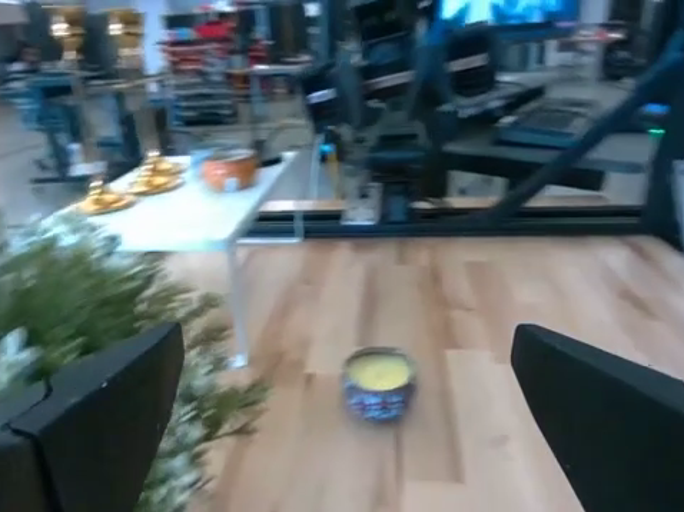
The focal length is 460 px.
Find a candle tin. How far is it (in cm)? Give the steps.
Position in the image: (377, 405)
Opposite edges: (344, 384), (415, 384)
Size in the image = 415 - 344 = 71 px
Actual size ≈ 6.2 cm
Depth = focal length × actual size / size in the image = 460 × 6.2 / 71 = 40.2 cm
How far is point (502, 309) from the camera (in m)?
0.53
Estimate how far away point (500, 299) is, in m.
0.54
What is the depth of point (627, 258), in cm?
59.7
